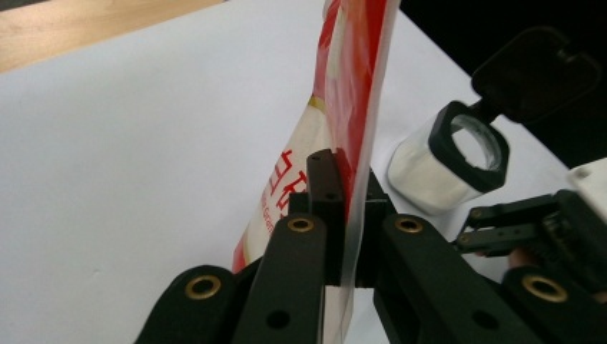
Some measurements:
Prompt: What distance is the surface at (19, 268) from the camera at, in cm? Number only.
Response: 18.8

Prompt: Distance of the surface at (99, 288) from the lens, in cm? Number only.
Response: 19.8

Prompt: Which one is closer up, the surface at (272, 19) or the surface at (186, 134)?
Response: surface at (186, 134)

Prompt: Note to self: check how much farther the surface at (238, 29) is from the camera than the surface at (504, 98). Answer in cm. Number only.
Response: 6.2

